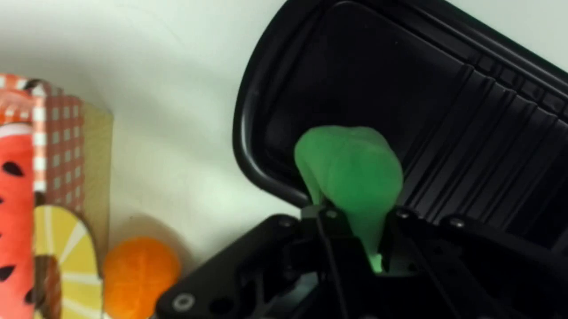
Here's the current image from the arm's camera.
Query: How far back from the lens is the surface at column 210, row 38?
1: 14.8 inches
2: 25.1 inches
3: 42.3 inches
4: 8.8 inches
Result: 4
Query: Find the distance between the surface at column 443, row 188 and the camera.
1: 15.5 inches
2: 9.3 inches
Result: 2
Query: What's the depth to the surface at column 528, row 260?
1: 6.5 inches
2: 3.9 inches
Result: 2
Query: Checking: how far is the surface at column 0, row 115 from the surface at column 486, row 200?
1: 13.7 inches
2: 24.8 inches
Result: 1
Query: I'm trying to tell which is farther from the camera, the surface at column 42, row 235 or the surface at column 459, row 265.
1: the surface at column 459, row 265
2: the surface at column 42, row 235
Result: 2
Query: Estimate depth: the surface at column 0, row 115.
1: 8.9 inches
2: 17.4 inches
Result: 1
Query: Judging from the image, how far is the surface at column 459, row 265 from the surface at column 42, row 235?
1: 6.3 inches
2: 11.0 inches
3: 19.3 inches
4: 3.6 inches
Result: 1
